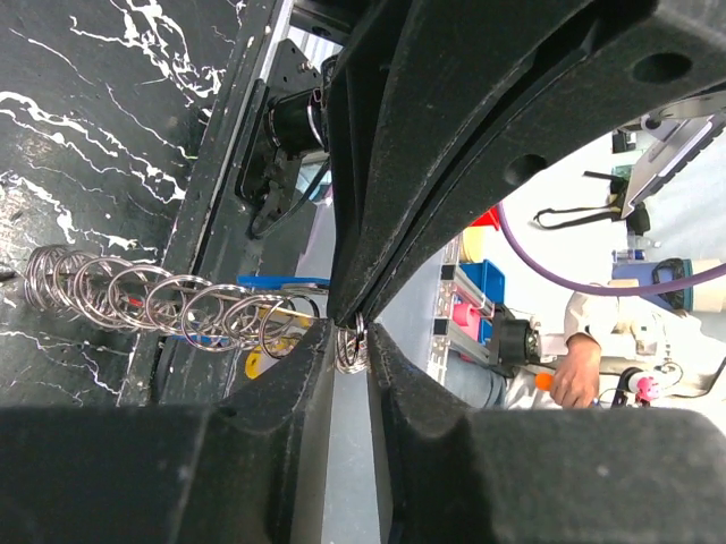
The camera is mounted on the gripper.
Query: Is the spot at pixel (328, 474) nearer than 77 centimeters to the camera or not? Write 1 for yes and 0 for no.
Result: 1
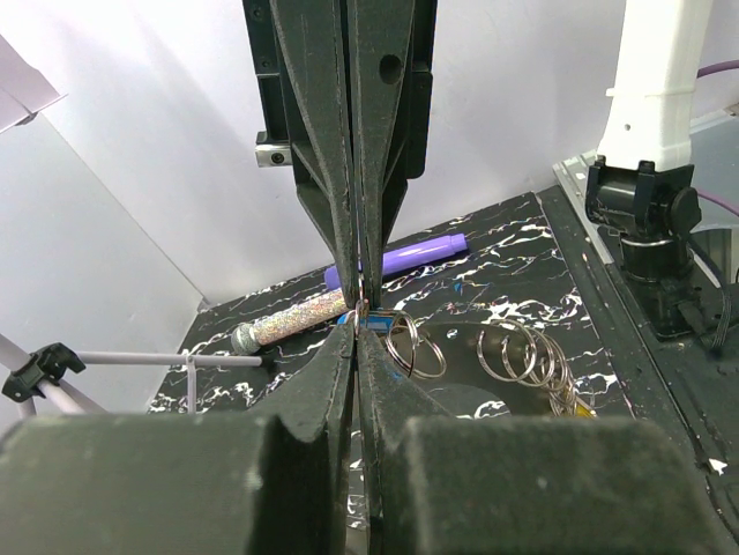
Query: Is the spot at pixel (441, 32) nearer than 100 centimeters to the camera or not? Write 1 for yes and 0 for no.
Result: 1
